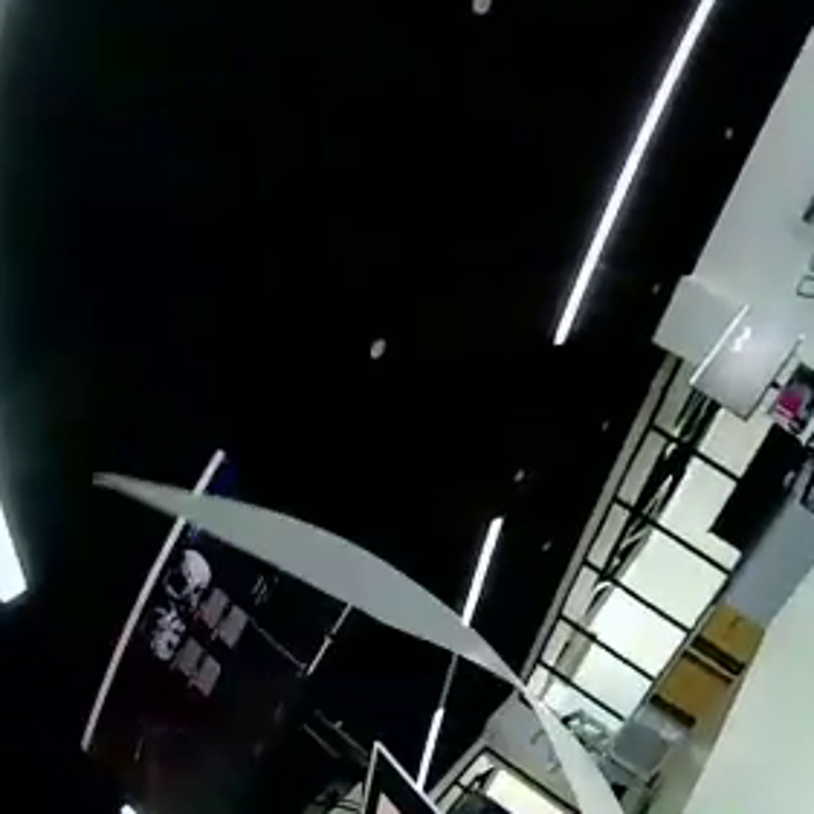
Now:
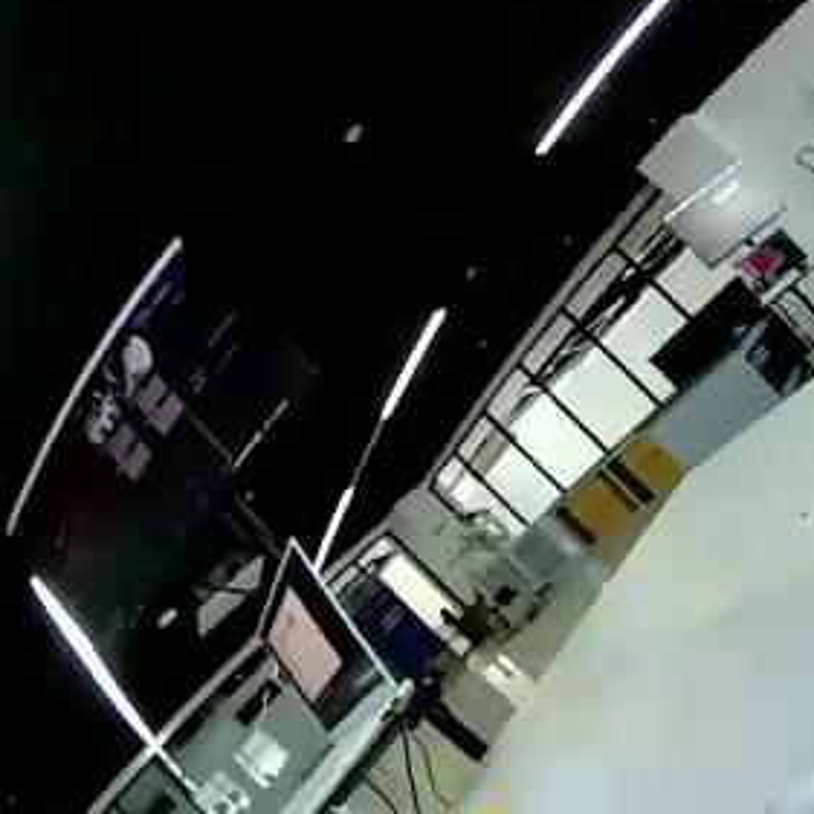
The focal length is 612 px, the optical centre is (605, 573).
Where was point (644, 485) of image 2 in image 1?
[731, 656]
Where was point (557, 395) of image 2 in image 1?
[628, 585]
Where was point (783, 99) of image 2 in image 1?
[769, 236]
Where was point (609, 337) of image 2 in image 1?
[666, 517]
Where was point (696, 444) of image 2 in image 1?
[772, 600]
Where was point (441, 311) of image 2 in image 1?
[499, 519]
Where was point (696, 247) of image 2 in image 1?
[728, 404]
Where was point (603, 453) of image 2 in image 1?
[685, 633]
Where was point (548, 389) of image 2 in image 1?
[619, 581]
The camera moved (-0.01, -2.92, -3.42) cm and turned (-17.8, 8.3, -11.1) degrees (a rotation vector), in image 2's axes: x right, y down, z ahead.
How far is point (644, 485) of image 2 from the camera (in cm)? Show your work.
Same point in image 1: (731, 656)
Lens distortion: small
With the camera's turn undone = (731, 656) rotated by (17.8, -8.3, 11.1) degrees = (641, 479)
Disparity in y = 479 - 485 = -6 px, too small to triangulate
Depth: about 593.6 cm
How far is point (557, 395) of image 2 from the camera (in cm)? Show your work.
Same point in image 1: (628, 585)
Lens distortion: small
With the camera's turn undone = (628, 585) rotated by (17.8, -8.3, 11.1) degrees = (554, 386)
Disparity in y = 386 - 395 = -9 px, too small to triangulate
Depth: about 582.1 cm
